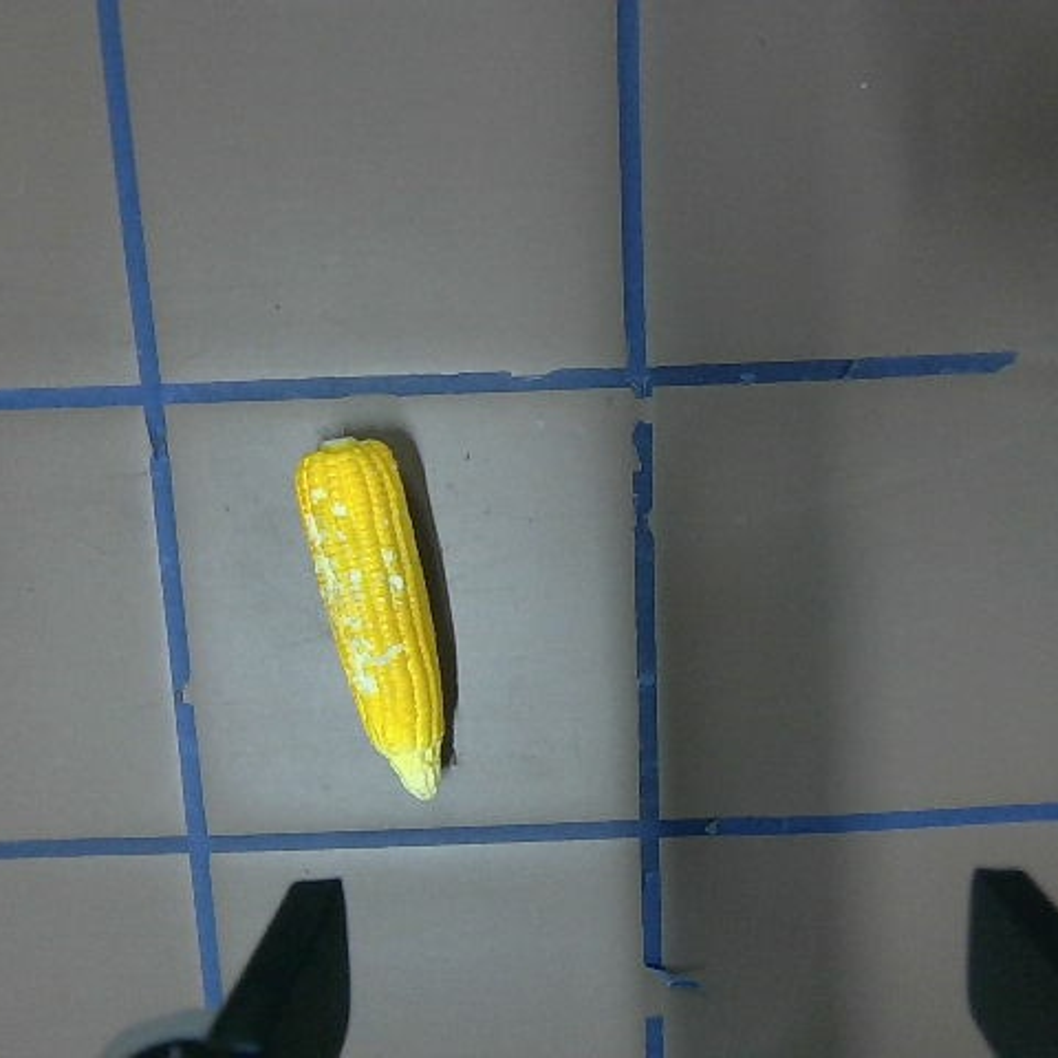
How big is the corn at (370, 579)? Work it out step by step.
Actual size ≈ 18.1 cm
Endpoints: (338, 442), (422, 798)
Size in pixels = √((422 − 338)² + (798 − 442)²) = 366 px
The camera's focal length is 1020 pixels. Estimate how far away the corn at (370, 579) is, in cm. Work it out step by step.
Depth = focal length × actual size / size in pixels = 1020 × 18.1 / 366 = 50.4 cm
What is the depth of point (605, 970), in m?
0.556
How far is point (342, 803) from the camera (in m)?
0.539
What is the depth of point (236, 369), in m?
0.496
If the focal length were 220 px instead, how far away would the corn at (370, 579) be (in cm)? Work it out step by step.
Depth = focal length × actual size / size in pixels = 220 × 18.1 / 366 = 10.9 cm
